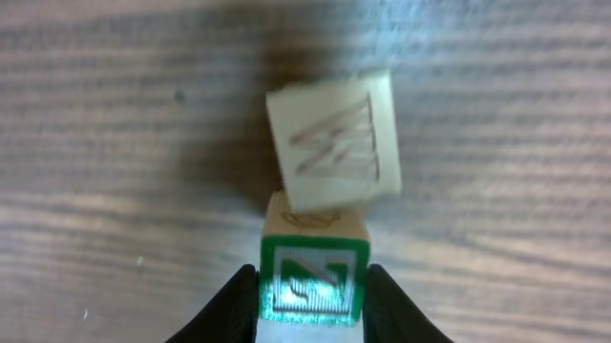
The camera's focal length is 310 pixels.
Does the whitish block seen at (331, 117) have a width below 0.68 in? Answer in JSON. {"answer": false}
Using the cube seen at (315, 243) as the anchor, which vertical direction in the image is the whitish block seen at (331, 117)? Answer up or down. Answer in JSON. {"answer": "up"}
